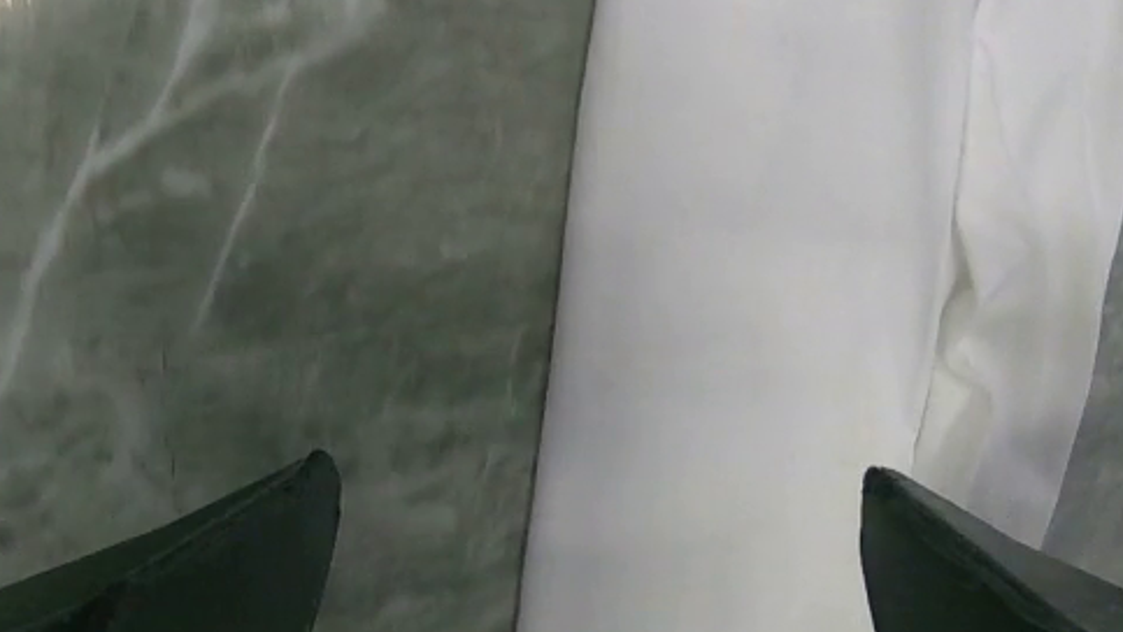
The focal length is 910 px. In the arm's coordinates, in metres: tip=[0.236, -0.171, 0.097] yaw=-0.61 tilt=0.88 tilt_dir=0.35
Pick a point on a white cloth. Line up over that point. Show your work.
White cloth: pixel (870, 49)
Where the gripper would land: (404, 388)
Gap right in the image ≈ 0.148 m
Gap up in the image ≈ 0.091 m
Image right, in the arm's axes = (cos(yaw), sin(yaw)) = (cos(-0.61), sin(-0.61)) = (0.820, -0.573)
Image up, in the arm's axes = (-sin(yaw), cos(yaw)) = (0.573, 0.820)
Move = gap right × image right + gap up × image up = 0.148 × (0.820, -0.573) + 0.091 × (0.573, 0.820) = (0.174, -0.010) m
Target = tip + move = (0.236, -0.171) + (0.174, -0.010) = (0.410, -0.181) m
Length of the move = √(0.174² + (-0.010)²) = 0.174 m
Lined up to begin with (within 0.02 m)? 0.174 ≥ 0.02, so no
